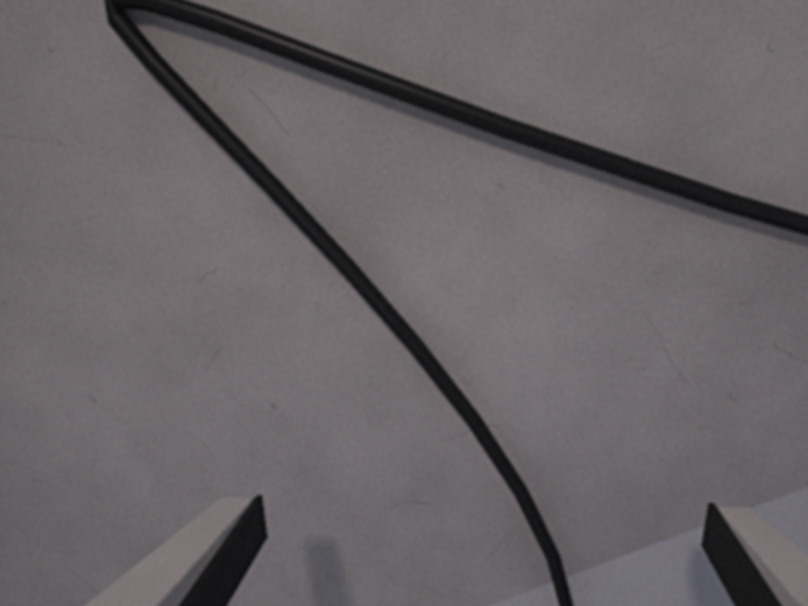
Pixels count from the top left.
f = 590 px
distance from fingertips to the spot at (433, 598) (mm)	62
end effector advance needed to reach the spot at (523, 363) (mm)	31
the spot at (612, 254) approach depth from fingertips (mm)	30
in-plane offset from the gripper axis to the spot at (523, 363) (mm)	right: 9; up: 25
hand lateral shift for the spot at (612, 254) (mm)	right: 29
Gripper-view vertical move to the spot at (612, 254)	up
